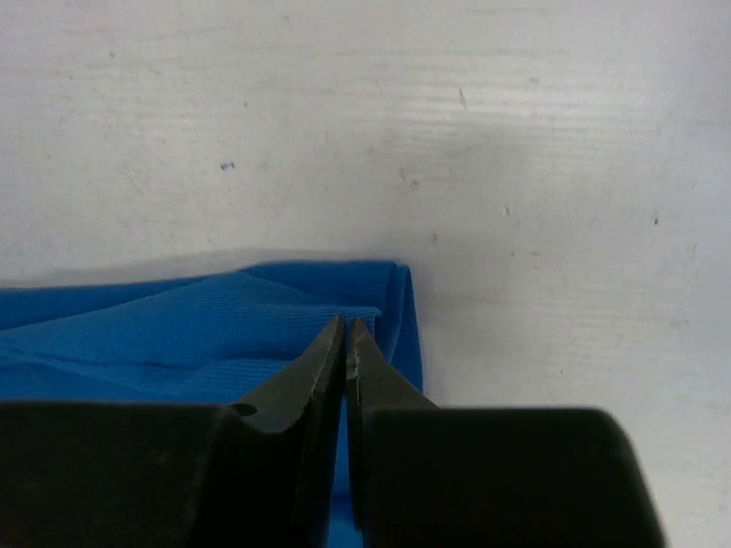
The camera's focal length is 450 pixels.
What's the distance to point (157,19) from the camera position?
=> 18.8 cm
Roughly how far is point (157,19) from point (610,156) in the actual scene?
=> 19.2 cm
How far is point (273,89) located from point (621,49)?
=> 13.1 cm
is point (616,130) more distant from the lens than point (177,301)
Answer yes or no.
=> no
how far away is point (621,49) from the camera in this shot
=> 15.3 cm
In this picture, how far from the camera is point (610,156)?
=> 16.2 cm
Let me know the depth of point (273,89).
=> 18.4 cm
